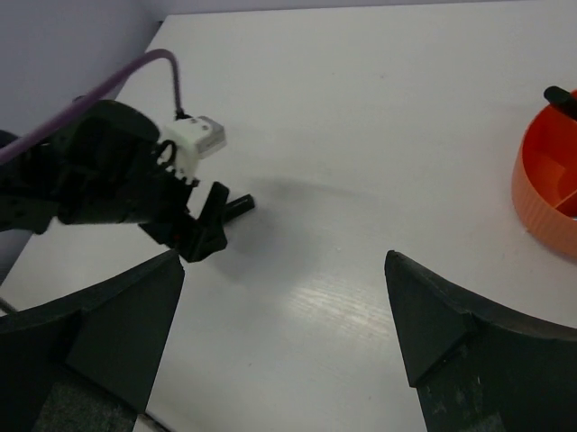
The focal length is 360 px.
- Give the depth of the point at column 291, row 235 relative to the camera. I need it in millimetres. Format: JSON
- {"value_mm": 474}
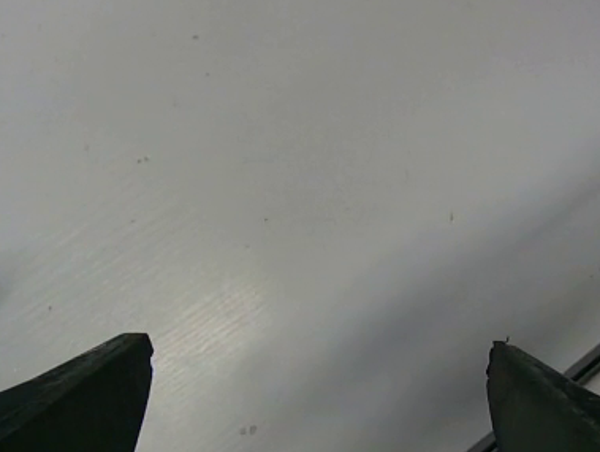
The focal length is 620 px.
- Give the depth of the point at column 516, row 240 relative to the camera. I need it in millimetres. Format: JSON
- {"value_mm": 352}
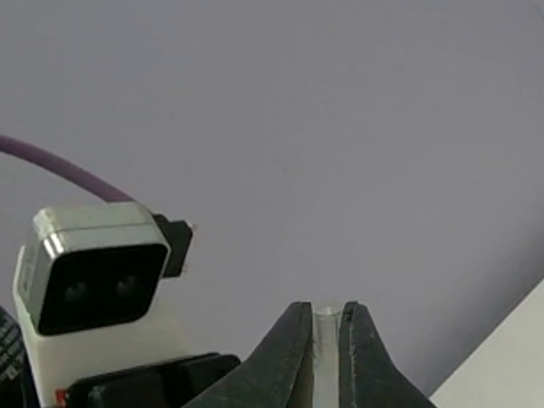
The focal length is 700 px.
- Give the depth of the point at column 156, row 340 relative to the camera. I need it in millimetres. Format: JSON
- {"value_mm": 268}
